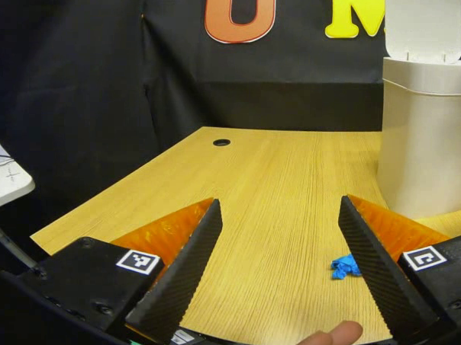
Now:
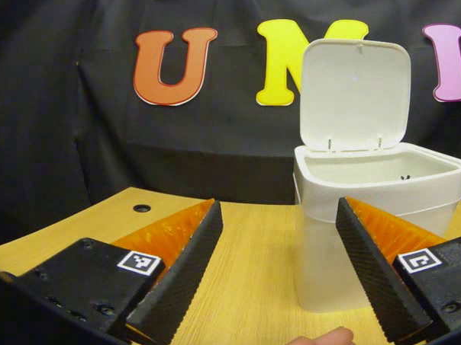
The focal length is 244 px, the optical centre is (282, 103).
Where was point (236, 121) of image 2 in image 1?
[308, 52]
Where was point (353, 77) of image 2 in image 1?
[421, 7]
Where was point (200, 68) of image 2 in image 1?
[271, 8]
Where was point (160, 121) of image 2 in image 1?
[234, 58]
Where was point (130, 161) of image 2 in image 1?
[203, 99]
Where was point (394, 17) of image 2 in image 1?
out of view
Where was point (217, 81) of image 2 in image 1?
[287, 19]
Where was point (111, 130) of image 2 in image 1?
[183, 72]
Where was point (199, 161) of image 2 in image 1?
[275, 92]
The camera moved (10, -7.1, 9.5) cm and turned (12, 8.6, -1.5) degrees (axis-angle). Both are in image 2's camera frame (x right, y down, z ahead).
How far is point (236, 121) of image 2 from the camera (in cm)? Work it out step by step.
In image 1: (308, 52)
Lens distortion: too large to triangulate
Depth ≈ 66.8 cm
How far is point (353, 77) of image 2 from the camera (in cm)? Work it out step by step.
In image 1: (421, 7)
Lens distortion: too large to triangulate
Depth ≈ 35.0 cm
